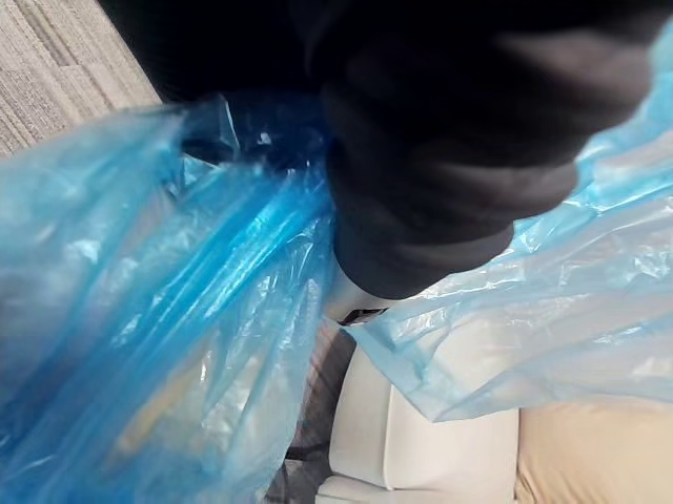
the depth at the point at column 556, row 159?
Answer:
5.6 centimeters.
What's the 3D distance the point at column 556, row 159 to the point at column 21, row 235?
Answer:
13.7 centimeters.
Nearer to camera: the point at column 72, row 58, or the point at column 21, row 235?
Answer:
The point at column 21, row 235.
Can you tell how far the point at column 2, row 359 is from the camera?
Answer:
8.9 centimeters.
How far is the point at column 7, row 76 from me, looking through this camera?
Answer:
52.8 centimeters.
